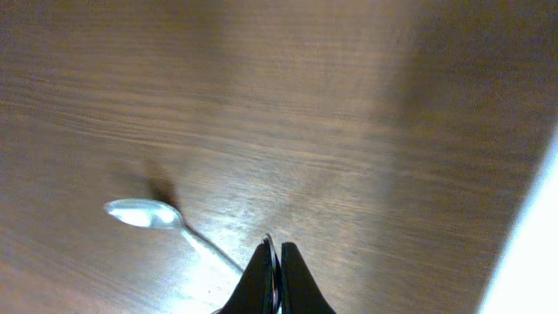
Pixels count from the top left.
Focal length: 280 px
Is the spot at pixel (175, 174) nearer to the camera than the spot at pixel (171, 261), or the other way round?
the spot at pixel (175, 174)
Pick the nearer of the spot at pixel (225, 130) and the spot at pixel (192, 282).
the spot at pixel (225, 130)
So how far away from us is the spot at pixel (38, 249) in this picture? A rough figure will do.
approximately 273 mm
